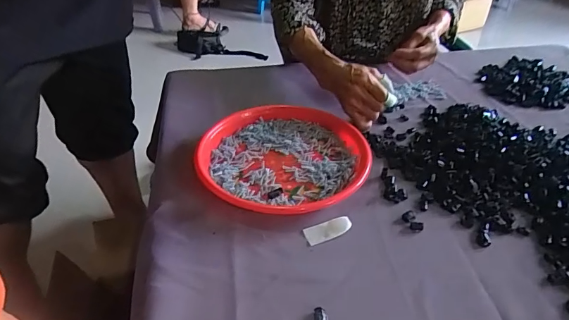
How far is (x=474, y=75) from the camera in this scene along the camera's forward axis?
0.774 m

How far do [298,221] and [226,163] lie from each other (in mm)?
146

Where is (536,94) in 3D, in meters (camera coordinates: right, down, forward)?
(0.442, -0.114, 0.696)

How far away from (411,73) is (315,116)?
0.792 ft

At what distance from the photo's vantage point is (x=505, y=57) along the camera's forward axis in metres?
0.818

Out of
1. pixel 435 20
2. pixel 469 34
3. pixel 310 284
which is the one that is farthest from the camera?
pixel 469 34

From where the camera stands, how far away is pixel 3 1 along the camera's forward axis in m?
0.538

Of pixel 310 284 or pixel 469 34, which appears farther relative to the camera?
pixel 469 34

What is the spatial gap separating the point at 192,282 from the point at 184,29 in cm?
202.3

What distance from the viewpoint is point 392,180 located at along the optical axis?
1.771 ft

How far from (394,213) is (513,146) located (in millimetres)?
200

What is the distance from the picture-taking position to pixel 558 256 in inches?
17.24

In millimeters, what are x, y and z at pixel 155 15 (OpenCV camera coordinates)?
(-776, -869, 2391)

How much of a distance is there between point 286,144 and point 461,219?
25.9 cm

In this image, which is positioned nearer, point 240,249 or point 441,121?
point 240,249

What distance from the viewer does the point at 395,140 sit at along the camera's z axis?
61.3 cm

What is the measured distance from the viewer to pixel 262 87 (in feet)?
2.625

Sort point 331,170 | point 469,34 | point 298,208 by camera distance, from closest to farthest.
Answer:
point 298,208, point 331,170, point 469,34

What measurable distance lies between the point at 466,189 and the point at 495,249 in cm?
8.7

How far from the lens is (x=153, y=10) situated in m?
2.374

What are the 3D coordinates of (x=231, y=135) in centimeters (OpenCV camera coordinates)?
(-8.3, -3.8, 61.9)

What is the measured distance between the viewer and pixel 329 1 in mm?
798
